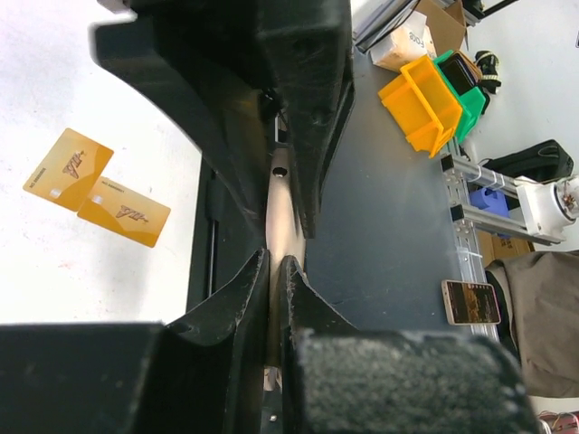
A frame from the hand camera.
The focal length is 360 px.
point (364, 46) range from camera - 746 millimetres
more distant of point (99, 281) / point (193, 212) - point (193, 212)
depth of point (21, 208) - 344 millimetres
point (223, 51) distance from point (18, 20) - 419 millimetres
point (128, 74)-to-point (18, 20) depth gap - 288 millimetres
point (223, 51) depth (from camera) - 129 millimetres
